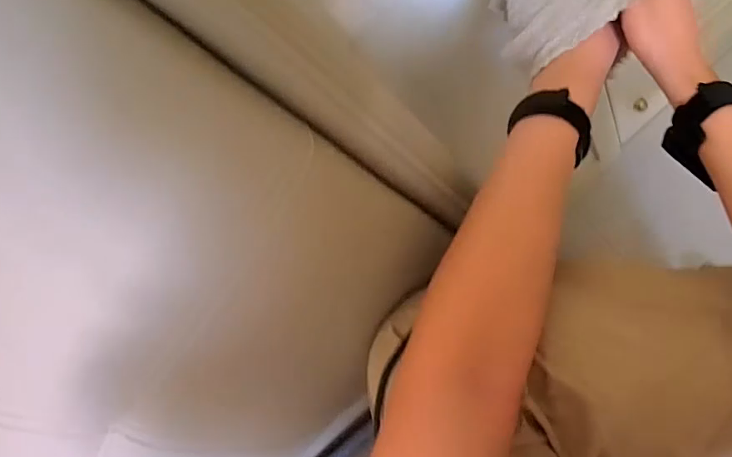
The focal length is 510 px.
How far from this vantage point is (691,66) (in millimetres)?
312

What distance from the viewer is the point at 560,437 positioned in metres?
0.317

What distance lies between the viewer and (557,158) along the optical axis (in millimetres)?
344

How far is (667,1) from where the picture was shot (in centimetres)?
33.1

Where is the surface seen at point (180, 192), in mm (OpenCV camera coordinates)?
(-100, -20, 261)

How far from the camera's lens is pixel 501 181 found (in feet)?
1.119

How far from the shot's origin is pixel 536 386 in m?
0.324

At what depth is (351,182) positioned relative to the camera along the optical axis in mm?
329

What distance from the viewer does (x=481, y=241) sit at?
12.55 inches

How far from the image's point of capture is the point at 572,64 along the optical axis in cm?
37.8
